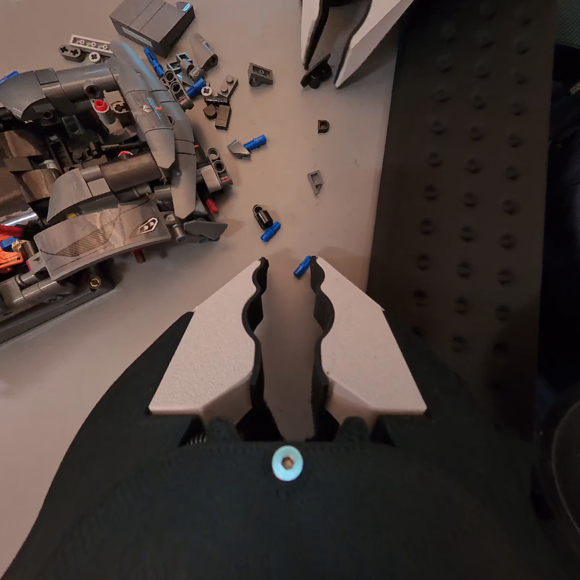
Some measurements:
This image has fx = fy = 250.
(1) which is nearer, the spot at pixel (528,198) or the spot at pixel (107,210)
Format: JSON
Solution: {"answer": "spot at pixel (107,210)"}
(2) What's the distance from my viewpoint to the spot at pixel (194,258) in cm? Format: JSON
Solution: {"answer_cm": 16.6}
(3) What's the distance between the spot at pixel (497,193) and the spot at pixel (542,568) in cm? Format: JSON
Solution: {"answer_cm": 17.3}
(4) depth of the spot at pixel (497,193)
(Unit: cm) Format: JSON
Solution: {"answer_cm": 15.2}
(5) Range to the spot at pixel (542,568) in cm? Format: JSON
Solution: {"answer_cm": 4.1}
